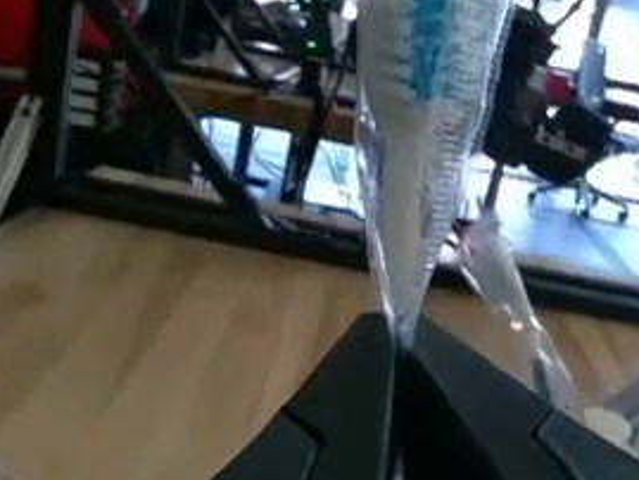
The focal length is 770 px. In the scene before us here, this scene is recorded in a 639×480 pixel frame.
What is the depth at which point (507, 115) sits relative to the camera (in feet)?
1.771

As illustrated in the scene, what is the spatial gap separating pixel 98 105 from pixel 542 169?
4.908 ft

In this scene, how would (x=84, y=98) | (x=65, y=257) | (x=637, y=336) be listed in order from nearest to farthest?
(x=65, y=257)
(x=637, y=336)
(x=84, y=98)

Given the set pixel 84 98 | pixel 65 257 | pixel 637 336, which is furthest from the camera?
pixel 84 98

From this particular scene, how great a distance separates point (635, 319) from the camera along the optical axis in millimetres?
764

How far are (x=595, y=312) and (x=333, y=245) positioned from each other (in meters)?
0.270

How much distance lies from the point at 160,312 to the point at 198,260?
0.403ft

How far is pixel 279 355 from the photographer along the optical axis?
57.0cm

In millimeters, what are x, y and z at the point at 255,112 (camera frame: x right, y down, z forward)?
(-145, -290, 1751)

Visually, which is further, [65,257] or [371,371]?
[65,257]

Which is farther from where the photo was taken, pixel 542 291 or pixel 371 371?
pixel 542 291

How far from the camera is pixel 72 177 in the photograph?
2.636ft

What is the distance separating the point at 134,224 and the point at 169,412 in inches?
13.23

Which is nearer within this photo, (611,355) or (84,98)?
(611,355)

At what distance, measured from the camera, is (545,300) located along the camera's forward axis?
77.0 cm

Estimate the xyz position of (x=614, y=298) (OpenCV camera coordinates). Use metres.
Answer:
(0.301, 0.059, 0.782)

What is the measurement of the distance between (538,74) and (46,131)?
1.544 ft

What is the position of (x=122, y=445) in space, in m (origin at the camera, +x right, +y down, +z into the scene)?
(-0.109, 0.114, 0.432)

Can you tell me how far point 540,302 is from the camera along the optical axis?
77.0 centimetres

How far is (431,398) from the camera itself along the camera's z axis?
8.4 cm

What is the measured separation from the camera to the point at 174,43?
6.335 feet

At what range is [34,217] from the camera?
73.7 centimetres

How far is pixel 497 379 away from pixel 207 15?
6.554 ft
